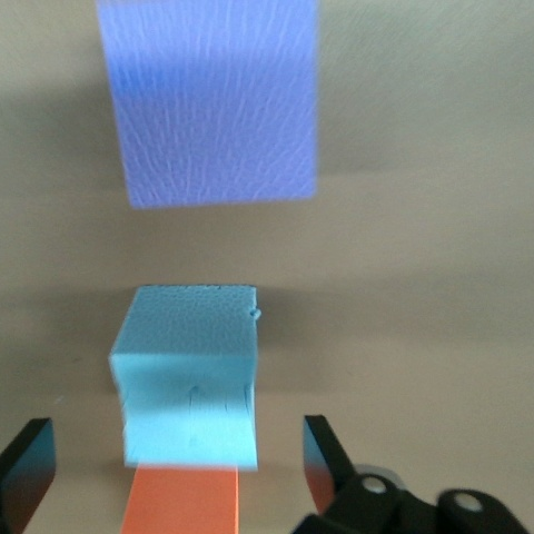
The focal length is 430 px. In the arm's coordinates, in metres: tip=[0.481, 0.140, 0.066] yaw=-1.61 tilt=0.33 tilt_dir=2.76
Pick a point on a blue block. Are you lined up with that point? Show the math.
Blue block: pixel (184, 355)
Going straight down, the gripper lands at: (184, 402)
Offset right in the image ≈ 0.001 m
Offset up in the image ≈ 0.021 m
Image right, in the arm's axes = (cos(yaw), sin(yaw)) = (cos(-1.61), sin(-1.61)) = (-0.039, -0.999)
Image up, in the arm's axes = (-sin(yaw), cos(yaw)) = (0.999, -0.039)
Move = offset right × image right + offset up × image up = 0.001 × (-0.039, -0.999) + 0.021 × (0.999, -0.039) = (0.021, -0.002) m
Target = tip + move = (0.481, 0.140) + (0.021, -0.002) = (0.502, 0.138) m
Distance to move = √(0.021² + (-0.002)²) = 0.021 m
Lined up (within 0.02 m)? 0.021 ≥ 0.02, so no
